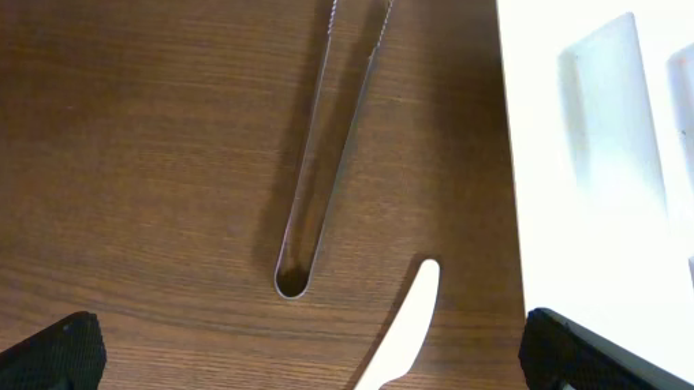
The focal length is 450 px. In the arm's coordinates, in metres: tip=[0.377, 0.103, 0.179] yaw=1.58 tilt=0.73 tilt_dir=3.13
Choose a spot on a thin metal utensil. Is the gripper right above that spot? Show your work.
Thin metal utensil: pixel (291, 288)
Going straight down, the gripper lands at: (306, 313)
Error right in the picture ≈ -0.009 m
Error up in the picture ≈ 0.015 m
Picture right, in the arm's axes = (cos(yaw), sin(yaw)) = (cos(1.58), sin(1.58)) = (-0.009, 1.000)
Picture up, in the arm's axes = (-sin(yaw), cos(yaw)) = (-1.000, -0.009)
Move = error right · picture right + error up · picture up = -0.009 · (-0.009, 1.000) + 0.015 · (-1.000, -0.009) = (-0.015, -0.009) m
Goal = tip + move = (0.377, 0.103) + (-0.015, -0.009) = (0.362, 0.094) m
Distance to move = √((-0.015)² + (-0.009)²) = 0.017 m
Lined up (within 0.02 m)? 0.017 < 0.02, so yes
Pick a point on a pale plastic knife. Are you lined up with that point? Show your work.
Pale plastic knife: pixel (394, 356)
Going straight down, the gripper lands at: (306, 313)
Error right in the picture ≈ 0.055 m
Error up in the picture ≈ -0.026 m
Picture right, in the arm's axes = (cos(yaw), sin(yaw)) = (cos(1.58), sin(1.58)) = (-0.009, 1.000)
Picture up, in the arm's axes = (-sin(yaw), cos(yaw)) = (-1.000, -0.009)
Move = error right · picture right + error up · picture up = 0.055 · (-0.009, 1.000) + (-0.026) · (-1.000, -0.009) = (0.026, 0.055) m
Goal = tip + move = (0.377, 0.103) + (0.026, 0.055) = (0.403, 0.158) m
Distance to move = √(0.026² + 0.055²) = 0.061 m
Lined up (within 0.02 m)? 0.061 ≥ 0.02, so no
